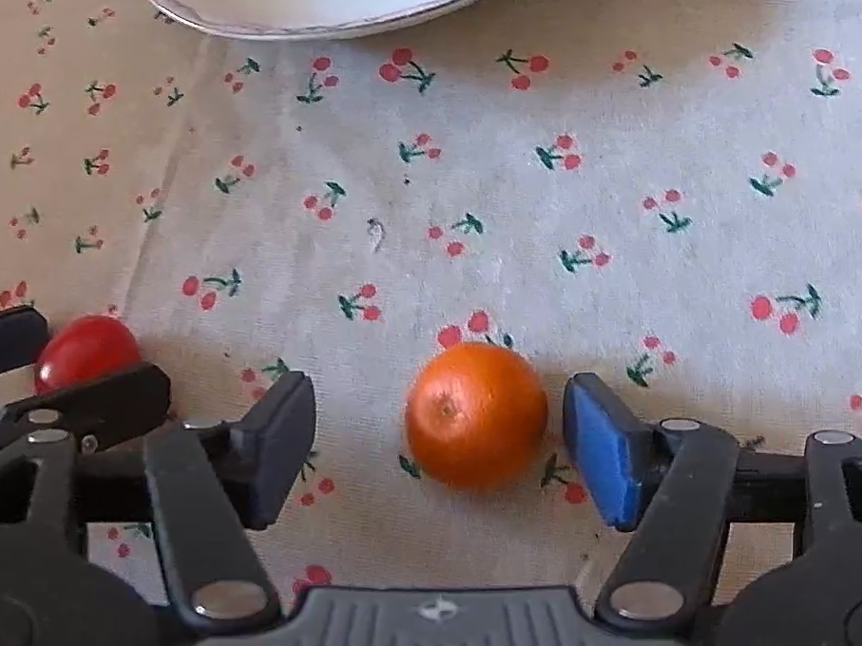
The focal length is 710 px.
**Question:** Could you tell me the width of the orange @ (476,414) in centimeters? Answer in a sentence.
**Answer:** To fit around the orange @ (476,414), the fingers should spread 3.2cm.

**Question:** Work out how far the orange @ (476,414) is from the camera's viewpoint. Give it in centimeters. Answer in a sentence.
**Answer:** The orange @ (476,414) lies at roughly 14.7cm from the camera.

